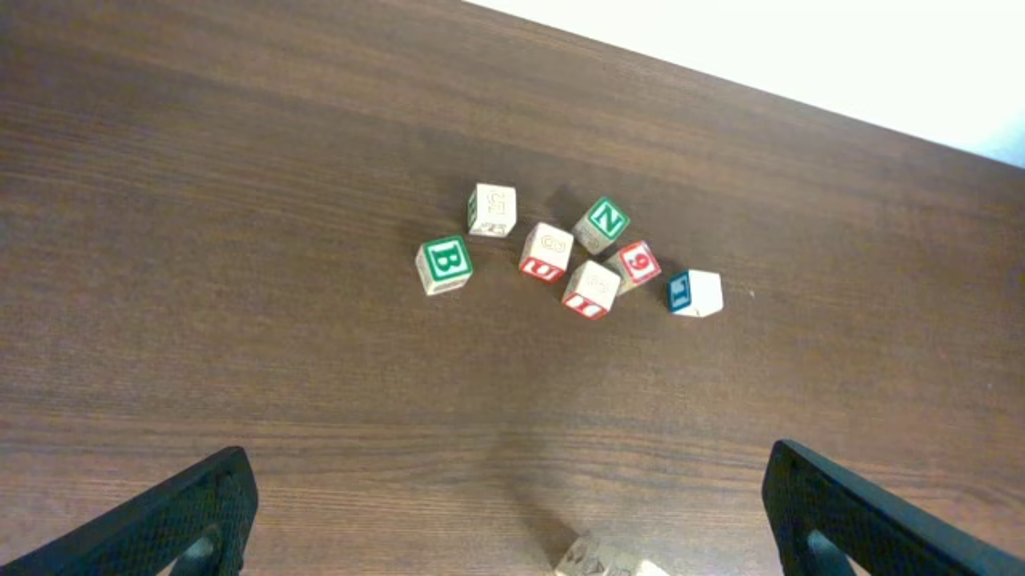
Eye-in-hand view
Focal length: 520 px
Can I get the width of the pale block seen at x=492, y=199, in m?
0.036m.
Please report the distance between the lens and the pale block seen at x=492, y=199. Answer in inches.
15.3in.
